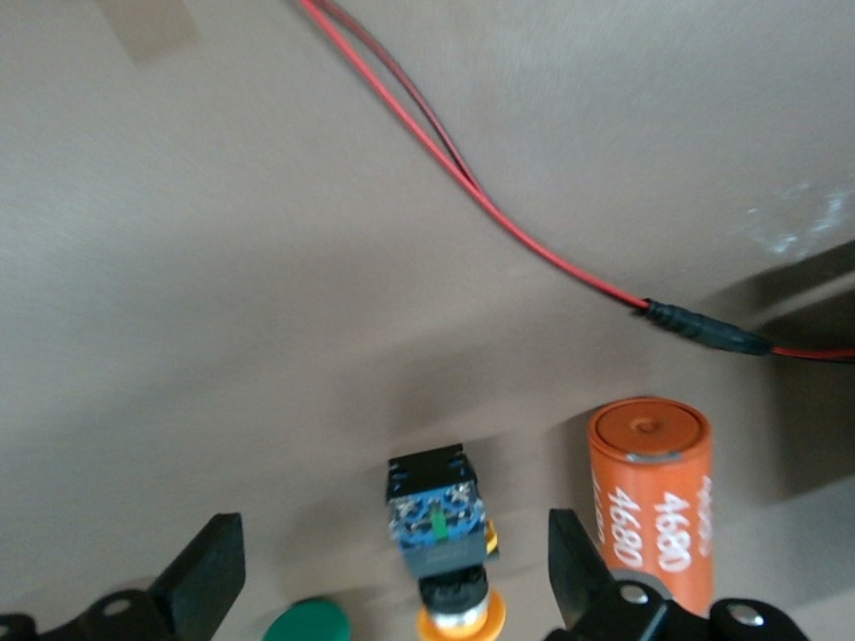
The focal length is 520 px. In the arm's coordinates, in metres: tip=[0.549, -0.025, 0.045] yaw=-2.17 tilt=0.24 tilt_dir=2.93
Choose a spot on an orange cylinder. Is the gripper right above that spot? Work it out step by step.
Orange cylinder: at (651, 444)
Where the gripper would land: (394, 436)
Error right in the picture ≈ 0.094 m
Error up in the picture ≈ 0.007 m
Picture right, in the arm's axes = (cos(yaw), sin(yaw)) = (cos(-2.17), sin(-2.17)) = (-0.564, -0.826)
Picture up, in the arm's axes = (-sin(yaw), cos(yaw)) = (0.826, -0.564)
Move = error right × picture right + error up × picture up = 0.094 × (-0.564, -0.826) + 0.007 × (0.826, -0.564) = (-0.047, -0.082) m
New position = tip + move = (0.549, -0.025) + (-0.047, -0.082) = (0.502, -0.107) m
Length of the move = √((-0.047)² + (-0.082)²) = 0.095 m
Lined up (within 0.02 m)? 0.095 ≥ 0.02, so no
